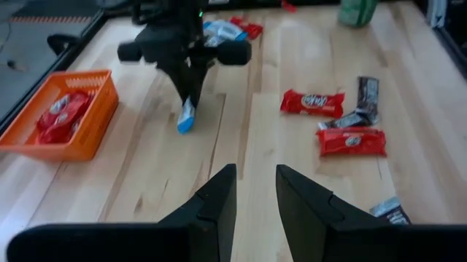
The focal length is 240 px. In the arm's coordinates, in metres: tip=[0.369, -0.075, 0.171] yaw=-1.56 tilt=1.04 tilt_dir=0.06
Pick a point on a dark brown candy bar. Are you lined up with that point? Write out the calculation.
Dark brown candy bar: pixel (368, 83)
Where the gripper would land if lowered straight down: (261, 258)
Offset right in the picture ≈ 0.182 m
Offset up in the picture ≈ 0.234 m
Picture right, in the arm's axes = (cos(yaw), sin(yaw)) = (cos(-1.56), sin(-1.56)) = (0.011, -1.000)
Picture up, in the arm's axes = (-sin(yaw), cos(yaw)) = (1.000, 0.011)
Move = offset right * picture right + offset up * picture up = 0.182 * (0.011, -1.000) + 0.234 * (1.000, 0.011) = (0.236, -0.179) m
Target = tip + move = (0.369, -0.075) + (0.236, -0.179) = (0.605, -0.254) m
Length of the move = sqrt(0.236^2 + (-0.179)^2) = 0.296 m
Lined up (within 0.02 m)? 0.296 >= 0.02, so no
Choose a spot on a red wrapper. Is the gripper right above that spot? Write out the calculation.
Red wrapper: pixel (299, 102)
Where the gripper would land if lowered straight down: (261, 258)
Offset right in the picture ≈ 0.069 m
Offset up in the picture ≈ 0.197 m
Picture right, in the arm's axes = (cos(yaw), sin(yaw)) = (cos(-1.56), sin(-1.56)) = (0.011, -1.000)
Picture up, in the arm's axes = (-sin(yaw), cos(yaw)) = (1.000, 0.011)
Move = offset right * picture right + offset up * picture up = 0.069 * (0.011, -1.000) + 0.197 * (1.000, 0.011) = (0.198, -0.067) m
Target = tip + move = (0.369, -0.075) + (0.198, -0.067) = (0.567, -0.142) m
Length of the move = sqrt(0.198^2 + (-0.067)^2) = 0.209 m
Lined up (within 0.02 m)? 0.209 >= 0.02, so no
